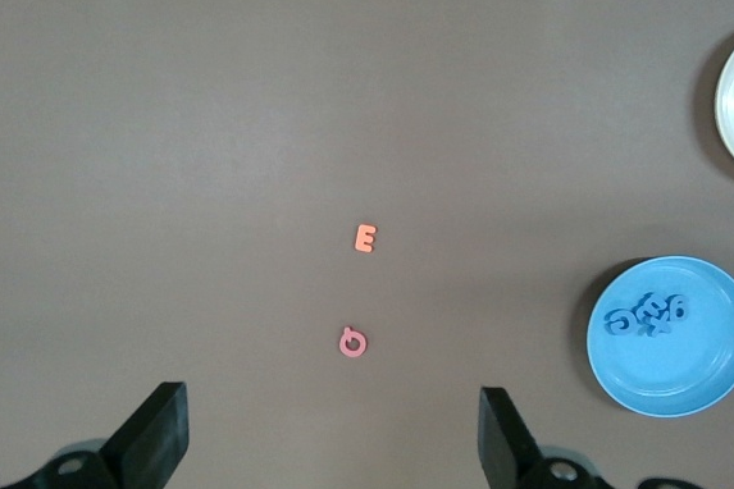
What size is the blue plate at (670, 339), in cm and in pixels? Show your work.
Physical size ≈ 19.8 cm
Edges: (611, 396), (731, 276)
Size in the image = sqrt((731 - 611)^2 + (396 - 276)^2) = 170 px
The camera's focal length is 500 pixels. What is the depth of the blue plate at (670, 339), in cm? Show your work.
Depth = focal length * physical size / size in the image = 500 * 19.8 / 170 = 58.2 cm
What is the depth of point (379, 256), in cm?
61.0
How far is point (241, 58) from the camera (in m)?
0.592
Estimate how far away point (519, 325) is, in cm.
61.4
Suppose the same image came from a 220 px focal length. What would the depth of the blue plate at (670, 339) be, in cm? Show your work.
Depth = focal length * physical size / size in the image = 220 * 19.8 / 170 = 25.6 cm
